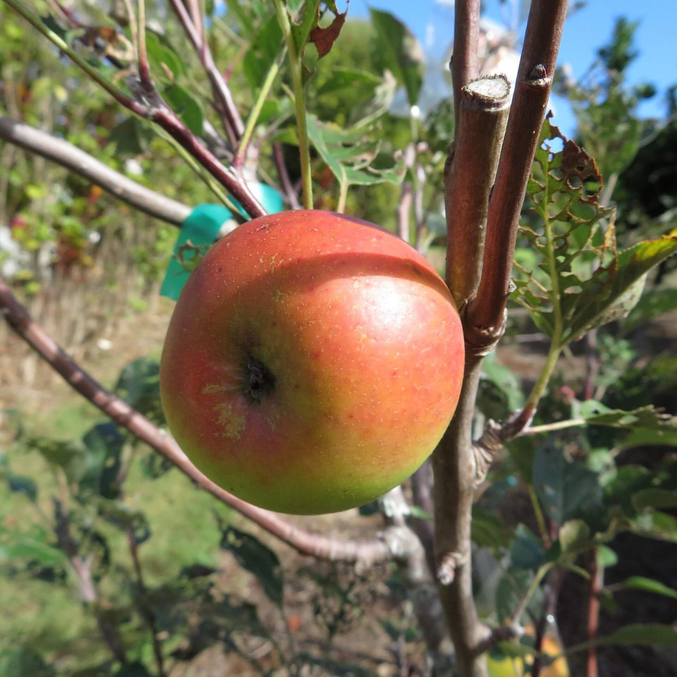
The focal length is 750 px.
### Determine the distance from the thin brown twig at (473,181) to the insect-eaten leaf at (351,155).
About 8.6 centimetres.

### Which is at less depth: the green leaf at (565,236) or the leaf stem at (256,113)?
The green leaf sits closer.

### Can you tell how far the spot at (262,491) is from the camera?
Estimated at 16.9 centimetres.

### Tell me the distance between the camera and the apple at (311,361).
It's about 16.4 centimetres away.

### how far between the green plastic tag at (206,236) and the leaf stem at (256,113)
approx 4.4 centimetres

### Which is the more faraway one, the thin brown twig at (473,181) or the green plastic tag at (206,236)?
I'd go with the green plastic tag.

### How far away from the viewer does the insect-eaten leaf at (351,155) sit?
Roughly 23.9 centimetres from the viewpoint.

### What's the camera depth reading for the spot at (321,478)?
Looks like 16.6 centimetres.

